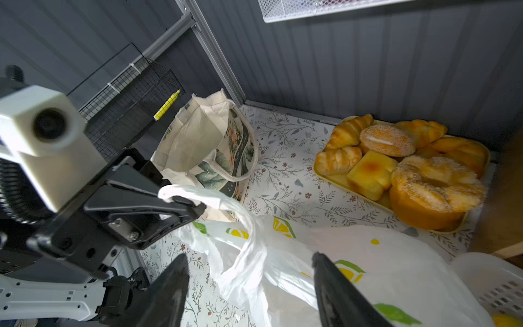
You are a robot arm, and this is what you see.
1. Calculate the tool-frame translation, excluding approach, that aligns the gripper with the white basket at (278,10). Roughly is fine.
5 centimeters to the right, then 16 centimeters up.
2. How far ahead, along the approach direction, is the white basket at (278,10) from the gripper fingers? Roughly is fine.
34 centimeters.
